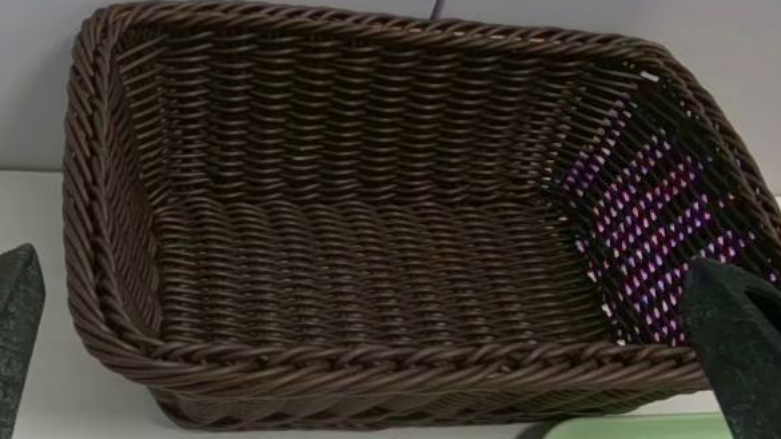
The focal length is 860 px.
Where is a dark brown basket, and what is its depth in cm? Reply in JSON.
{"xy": [397, 204], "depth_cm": 46.8}
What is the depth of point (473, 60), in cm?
41.6
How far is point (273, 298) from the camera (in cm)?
40.9
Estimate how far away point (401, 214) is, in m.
0.462
